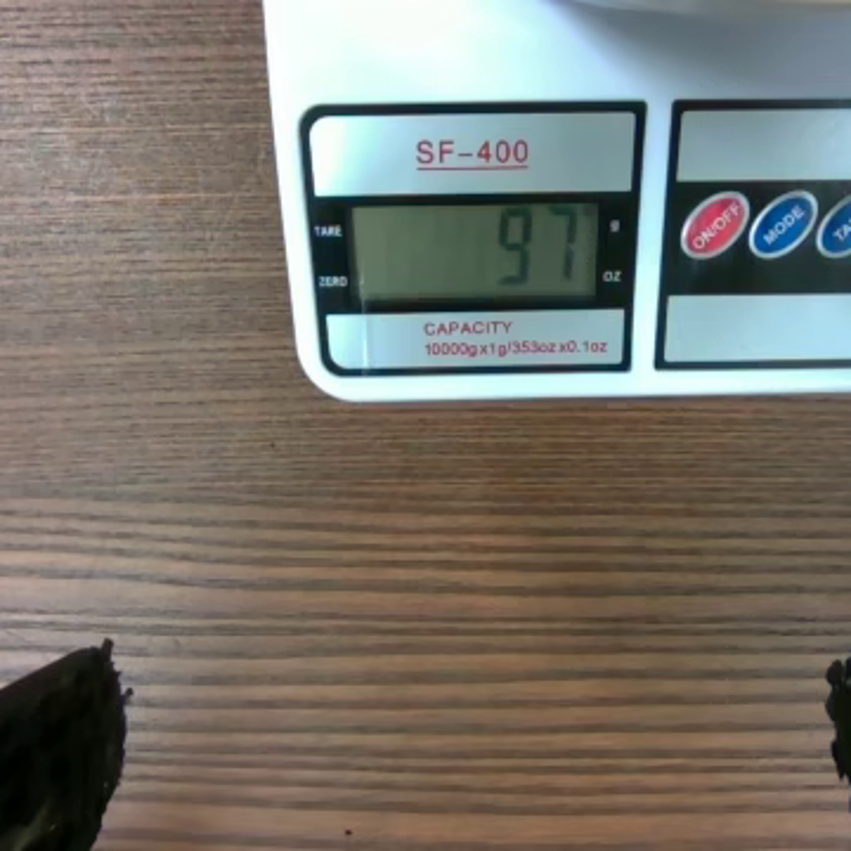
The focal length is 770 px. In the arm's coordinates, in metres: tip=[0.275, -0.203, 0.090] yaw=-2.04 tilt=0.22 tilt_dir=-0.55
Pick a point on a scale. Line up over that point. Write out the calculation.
Scale: pixel (627, 202)
Spot straight below the gripper: (486, 466)
Offset right in the picture ≈ 0.027 m
Offset up in the picture ≈ 0.063 m
Picture right, in the arm's axes = (cos(yaw), sin(yaw)) = (cos(-2.04), sin(-2.04)) = (-0.452, -0.892)
Picture up, in the arm's axes = (-sin(yaw), cos(yaw)) = (0.892, -0.452)
Move = offset right × picture right + offset up × picture up = 0.027 × (-0.452, -0.892) + 0.063 × (0.892, -0.452) = (0.044, -0.053) m
New position = tip + move = (0.275, -0.203) + (0.044, -0.053) = (0.319, -0.256) m
Distance to move = √(0.044² + (-0.053)²) = 0.069 m
Lined up already (within 0.02 m)? 0.069 ≥ 0.02, so no
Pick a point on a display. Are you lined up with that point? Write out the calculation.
Display: pixel (485, 251)
Spot straight below the gripper: (486, 466)
Offset right in the picture ≈ -0.001 m
Offset up in the picture ≈ 0.052 m
Picture right, in the arm's axes = (cos(yaw), sin(yaw)) = (cos(-2.04), sin(-2.04)) = (-0.452, -0.892)
Picture up, in the arm's axes = (-sin(yaw), cos(yaw)) = (0.892, -0.452)
Move = offset right × picture right + offset up × picture up = -0.001 × (-0.452, -0.892) + 0.052 × (0.892, -0.452) = (0.047, -0.023) m
New position = tip + move = (0.275, -0.203) + (0.047, -0.023) = (0.322, -0.226) m
Distance to move = √(0.047² + (-0.023)²) = 0.052 m
Lined up (within 0.02 m)? 0.052 ≥ 0.02, so no
